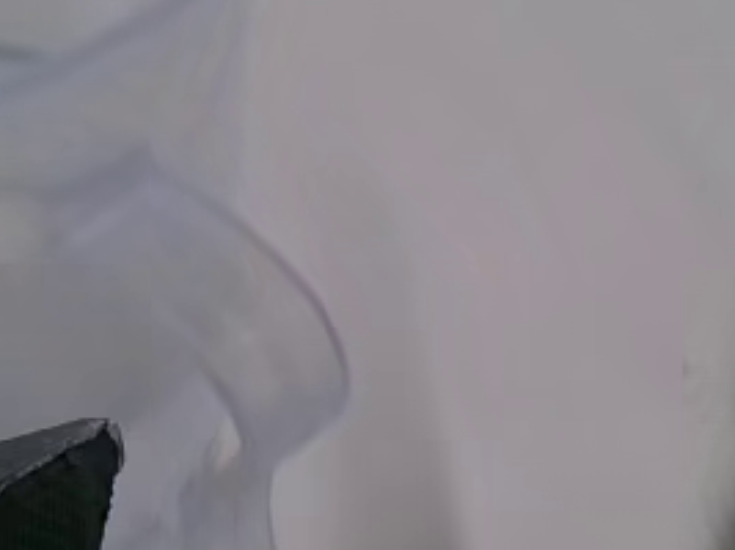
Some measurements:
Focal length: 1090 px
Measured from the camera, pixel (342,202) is 0.219 meters away.
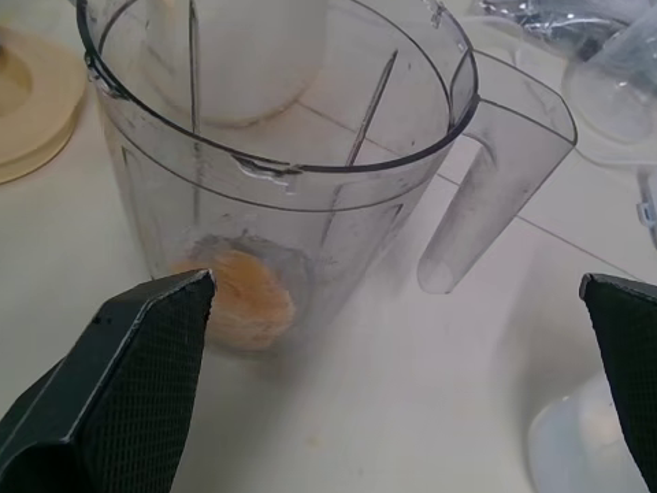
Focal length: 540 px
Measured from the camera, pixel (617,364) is 0.085 meters away.
